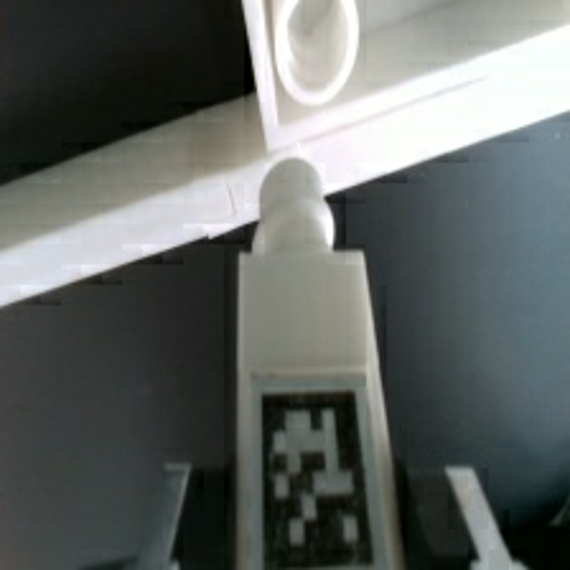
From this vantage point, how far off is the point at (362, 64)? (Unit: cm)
Around 18 cm

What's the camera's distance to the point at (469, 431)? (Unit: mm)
Around 382 mm

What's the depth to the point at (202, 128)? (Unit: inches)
Around 8 in

